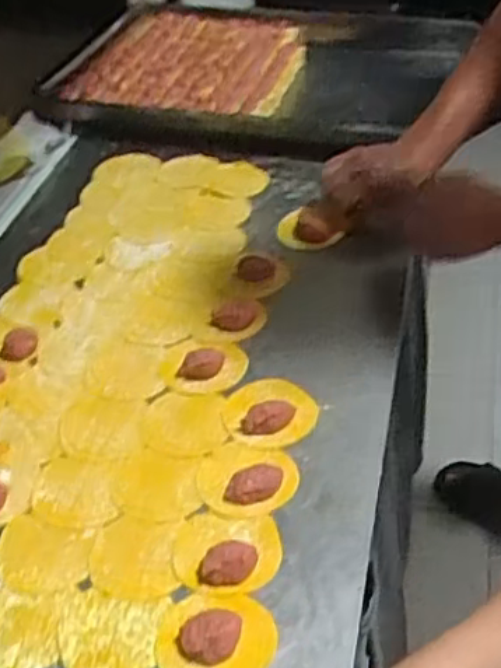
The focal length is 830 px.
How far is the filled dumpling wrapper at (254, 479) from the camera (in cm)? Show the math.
Opposite edges: (196, 479), (300, 479)
Actual size ~ 8.5 cm
Size in the image = 300 - 196 = 104 px
Distance from the camera = focal length * actual size / size in the image = 830 * 8.5 / 104 = 67.8 cm
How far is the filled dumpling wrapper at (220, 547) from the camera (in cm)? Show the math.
Opposite edges: (173, 552), (282, 552)
Actual size ~ 8.3 cm
Size in the image = 282 - 173 = 109 px
Distance from the camera = focal length * actual size / size in the image = 830 * 8.3 / 109 = 63.2 cm
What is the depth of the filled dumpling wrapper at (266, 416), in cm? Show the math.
Opposite edges: (223, 412), (319, 412)
Actual size ~ 8.5 cm
Size in the image = 319 - 223 = 96 px
Distance from the camera = focal length * actual size / size in the image = 830 * 8.5 / 96 = 73.5 cm
